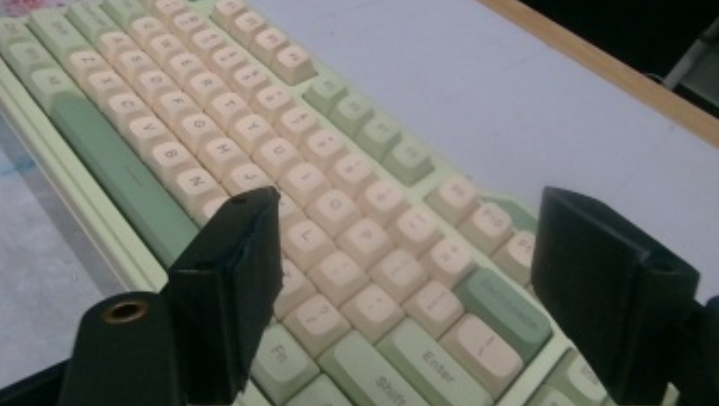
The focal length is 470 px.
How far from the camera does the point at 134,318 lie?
6.7 centimetres

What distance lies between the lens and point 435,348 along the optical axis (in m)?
0.162

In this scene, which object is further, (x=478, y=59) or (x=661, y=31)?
(x=661, y=31)

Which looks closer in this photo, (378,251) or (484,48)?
(378,251)

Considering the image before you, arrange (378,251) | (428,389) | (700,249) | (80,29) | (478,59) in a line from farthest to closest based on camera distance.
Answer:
(478,59)
(700,249)
(80,29)
(378,251)
(428,389)

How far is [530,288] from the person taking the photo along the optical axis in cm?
19.1

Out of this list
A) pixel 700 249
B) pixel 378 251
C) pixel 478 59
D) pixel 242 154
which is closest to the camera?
pixel 378 251

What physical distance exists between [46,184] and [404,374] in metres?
0.177

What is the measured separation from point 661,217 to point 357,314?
22.2 cm

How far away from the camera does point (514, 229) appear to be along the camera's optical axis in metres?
0.202

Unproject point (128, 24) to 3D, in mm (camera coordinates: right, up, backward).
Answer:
(-124, 96, -255)

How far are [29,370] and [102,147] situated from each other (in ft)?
0.287

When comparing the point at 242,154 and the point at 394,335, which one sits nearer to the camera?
the point at 394,335

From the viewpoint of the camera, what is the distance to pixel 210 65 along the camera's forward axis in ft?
0.798

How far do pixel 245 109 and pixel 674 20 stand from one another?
160.5 cm

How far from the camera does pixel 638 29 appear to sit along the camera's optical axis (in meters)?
1.461

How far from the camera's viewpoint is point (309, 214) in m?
0.196

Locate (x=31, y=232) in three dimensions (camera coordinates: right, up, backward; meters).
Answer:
(-0.135, -0.012, -0.195)

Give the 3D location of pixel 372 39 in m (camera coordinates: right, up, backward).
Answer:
(0.010, 0.122, -0.351)

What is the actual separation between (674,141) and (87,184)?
379 mm

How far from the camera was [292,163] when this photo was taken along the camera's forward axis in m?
0.207

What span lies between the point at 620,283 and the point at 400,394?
0.093 meters

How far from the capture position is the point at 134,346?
62mm
